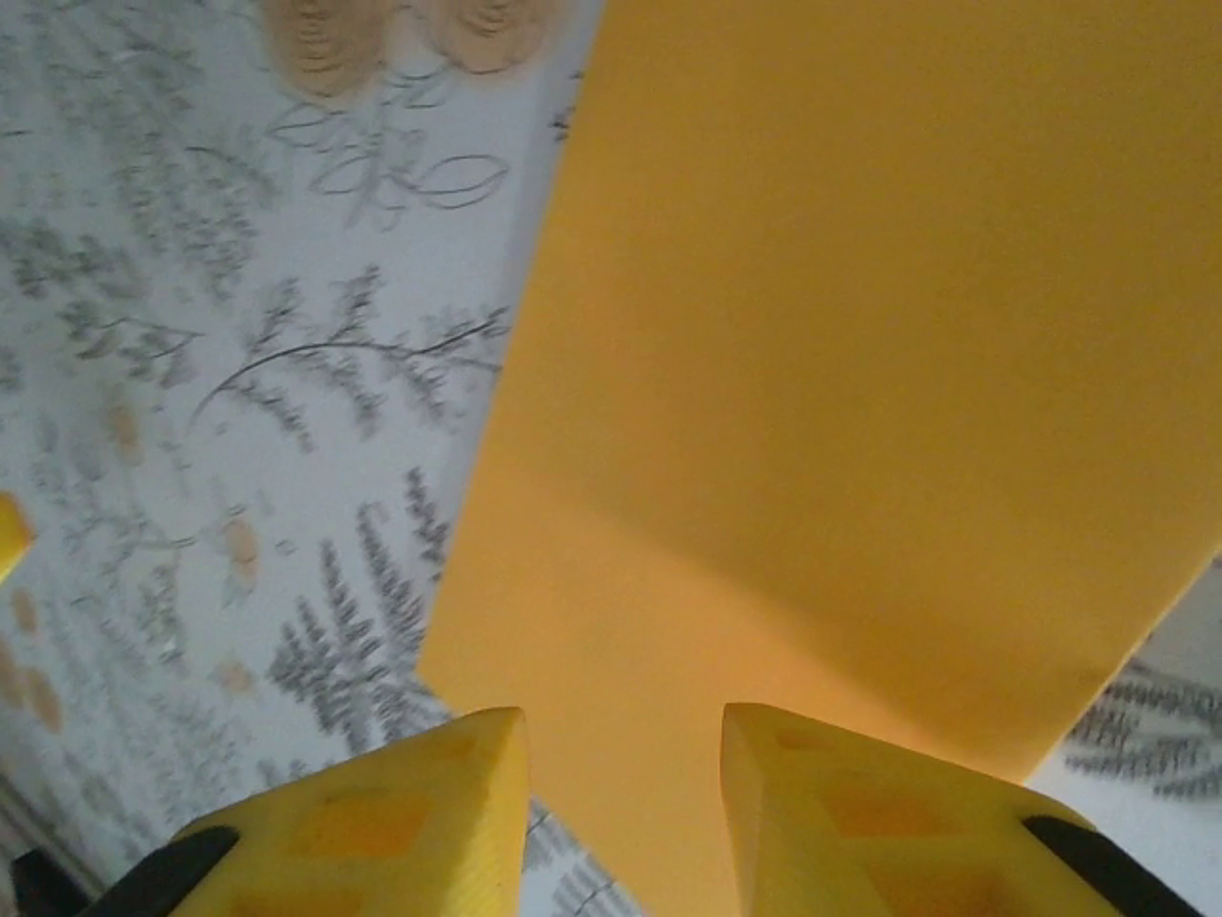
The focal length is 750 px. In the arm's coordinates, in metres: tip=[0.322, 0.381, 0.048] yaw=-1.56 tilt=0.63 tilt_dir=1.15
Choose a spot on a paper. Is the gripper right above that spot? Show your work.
Paper: pixel (860, 344)
Spot straight below the gripper: (729, 651)
Gap right in the image ≈ 0.019 m
Gap up in the image ≈ 0.049 m
Image right, in the arm's axes = (cos(yaw), sin(yaw)) = (cos(-1.56), sin(-1.56)) = (0.011, -1.000)
Image up, in the arm's axes = (-sin(yaw), cos(yaw)) = (1.000, 0.011)
Move = gap right × image right + gap up × image up = 0.019 × (0.011, -1.000) + 0.049 × (1.000, 0.011) = (0.049, -0.018) m
Goal = tip + move = (0.322, 0.381) + (0.049, -0.018) = (0.371, 0.363) m
Length of the move = √(0.049² + (-0.018)²) = 0.052 m
Lined up (within 0.02 m)? 0.052 ≥ 0.02, so no
